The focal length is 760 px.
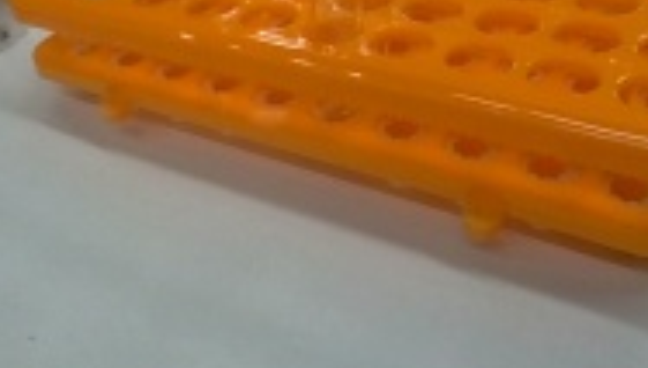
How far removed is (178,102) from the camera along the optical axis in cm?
25.6

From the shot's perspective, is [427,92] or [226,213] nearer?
[427,92]

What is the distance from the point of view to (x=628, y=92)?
197 mm

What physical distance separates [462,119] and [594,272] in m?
0.06

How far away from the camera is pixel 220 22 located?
23.3cm

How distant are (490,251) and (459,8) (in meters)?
0.07

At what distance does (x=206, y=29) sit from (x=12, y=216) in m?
0.09

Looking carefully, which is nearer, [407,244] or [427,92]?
[427,92]

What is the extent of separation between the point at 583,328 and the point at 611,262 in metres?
0.03

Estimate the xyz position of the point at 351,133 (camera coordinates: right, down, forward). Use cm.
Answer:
(0.8, -1.5, 23.0)

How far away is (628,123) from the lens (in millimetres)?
184

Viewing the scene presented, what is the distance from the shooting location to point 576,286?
0.681ft

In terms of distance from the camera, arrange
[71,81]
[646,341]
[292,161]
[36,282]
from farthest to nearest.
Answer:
1. [71,81]
2. [292,161]
3. [36,282]
4. [646,341]

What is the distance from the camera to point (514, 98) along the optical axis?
19.5 cm

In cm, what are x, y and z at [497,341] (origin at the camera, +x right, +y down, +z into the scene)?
(4.3, 4.0, 19.5)

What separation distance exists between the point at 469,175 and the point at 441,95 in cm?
2.4

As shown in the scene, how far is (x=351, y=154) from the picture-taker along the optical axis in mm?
230

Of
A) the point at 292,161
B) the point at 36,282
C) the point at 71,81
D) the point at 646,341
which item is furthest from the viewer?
the point at 71,81

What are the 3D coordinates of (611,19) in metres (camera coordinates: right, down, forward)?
(0.081, -0.047, 0.219)

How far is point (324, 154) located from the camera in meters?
0.24

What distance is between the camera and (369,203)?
0.782 feet

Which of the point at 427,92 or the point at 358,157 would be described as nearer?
the point at 427,92

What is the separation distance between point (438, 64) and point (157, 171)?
10.5 cm
